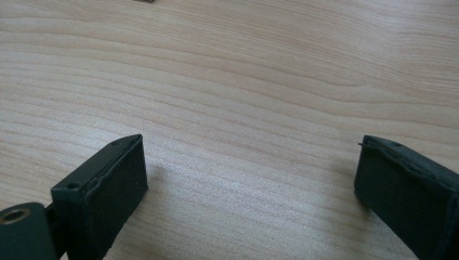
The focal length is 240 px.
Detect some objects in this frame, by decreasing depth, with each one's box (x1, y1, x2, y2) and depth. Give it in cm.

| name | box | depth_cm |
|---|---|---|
| dark object | [355, 135, 459, 260] | 6.9 |
| dark object | [0, 134, 147, 260] | 6.4 |

